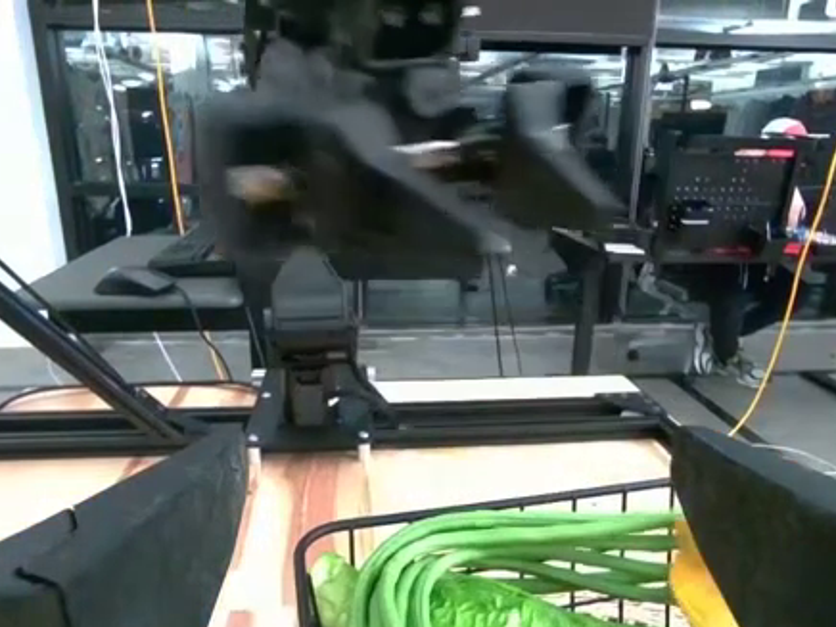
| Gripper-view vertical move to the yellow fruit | Down. |
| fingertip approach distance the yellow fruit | 3.9 inches. |
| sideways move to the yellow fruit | Right 4.0 inches. |
